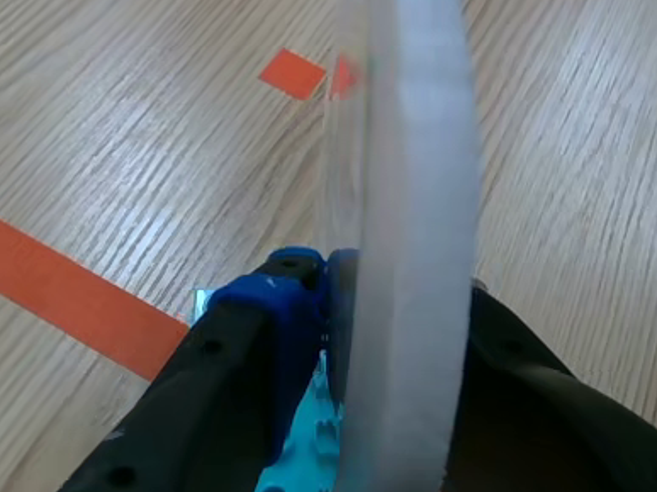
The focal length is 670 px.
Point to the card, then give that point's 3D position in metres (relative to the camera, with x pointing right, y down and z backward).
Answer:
(404, 289), at (0.009, 0.005, -0.082)

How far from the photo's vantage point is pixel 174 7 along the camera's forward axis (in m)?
0.258

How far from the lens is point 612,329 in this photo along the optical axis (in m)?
0.215

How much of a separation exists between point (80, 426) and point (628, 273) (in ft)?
0.584

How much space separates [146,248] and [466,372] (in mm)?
121

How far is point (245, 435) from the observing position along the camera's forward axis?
11.5 cm

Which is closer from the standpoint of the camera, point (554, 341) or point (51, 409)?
point (51, 409)

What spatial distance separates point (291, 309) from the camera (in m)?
0.132

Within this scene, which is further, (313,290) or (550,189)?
(550,189)

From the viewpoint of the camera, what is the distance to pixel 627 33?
286 mm

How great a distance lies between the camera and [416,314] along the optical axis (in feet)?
0.269

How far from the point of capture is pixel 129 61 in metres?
0.242

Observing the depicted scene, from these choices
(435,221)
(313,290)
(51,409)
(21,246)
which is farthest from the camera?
(21,246)

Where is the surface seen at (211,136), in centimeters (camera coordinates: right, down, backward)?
(-4.1, -3.8, -23.0)

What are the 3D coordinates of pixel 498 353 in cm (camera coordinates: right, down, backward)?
(2.8, 1.8, -11.2)

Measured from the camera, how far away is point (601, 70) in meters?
0.273

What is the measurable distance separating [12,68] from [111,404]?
0.131 meters
